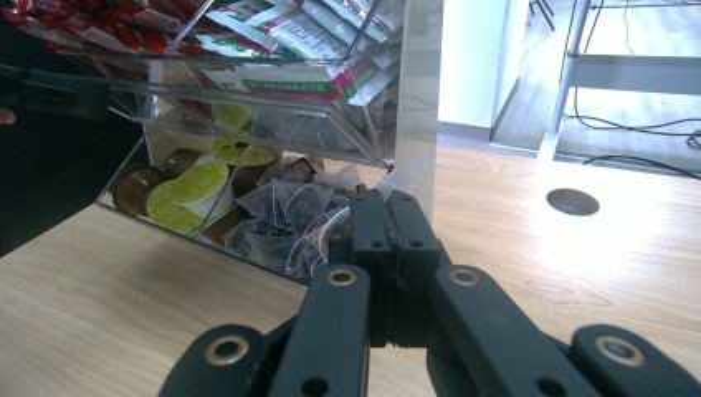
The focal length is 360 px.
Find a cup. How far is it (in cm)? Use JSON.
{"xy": [143, 177], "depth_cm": 33.6}
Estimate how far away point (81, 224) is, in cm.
43.6
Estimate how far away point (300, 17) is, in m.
0.208
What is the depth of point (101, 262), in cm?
37.4
